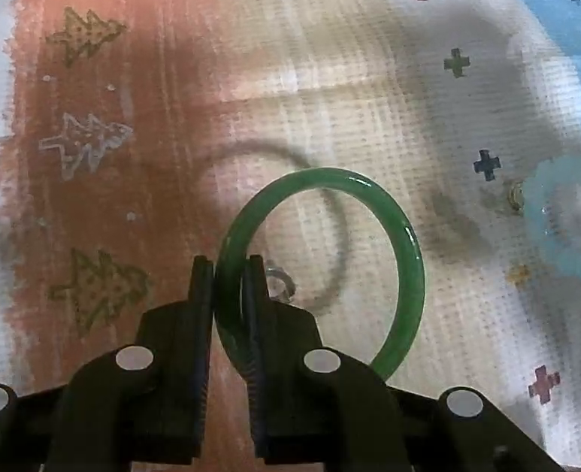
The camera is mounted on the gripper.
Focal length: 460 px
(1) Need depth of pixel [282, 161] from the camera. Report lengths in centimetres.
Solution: Around 20.1 cm.
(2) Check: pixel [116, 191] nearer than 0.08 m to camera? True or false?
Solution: False.
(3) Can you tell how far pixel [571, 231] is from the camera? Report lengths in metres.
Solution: Around 0.214 m.
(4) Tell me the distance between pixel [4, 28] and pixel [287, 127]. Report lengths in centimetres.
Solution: Around 16.3 cm.
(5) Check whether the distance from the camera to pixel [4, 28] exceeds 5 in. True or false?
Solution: True.
